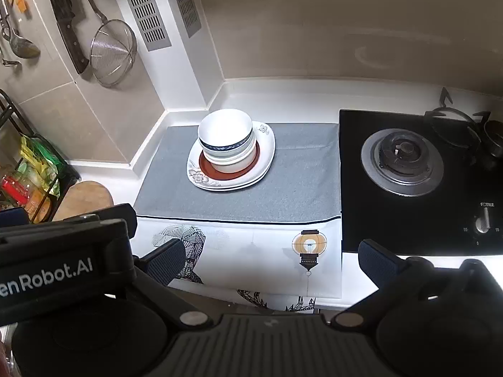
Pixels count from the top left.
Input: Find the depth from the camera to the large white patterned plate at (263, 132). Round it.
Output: 64 cm.
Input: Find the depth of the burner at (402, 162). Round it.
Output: 52 cm.
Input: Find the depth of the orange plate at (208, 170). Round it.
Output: 60 cm.
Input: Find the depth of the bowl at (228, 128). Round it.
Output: 56 cm.
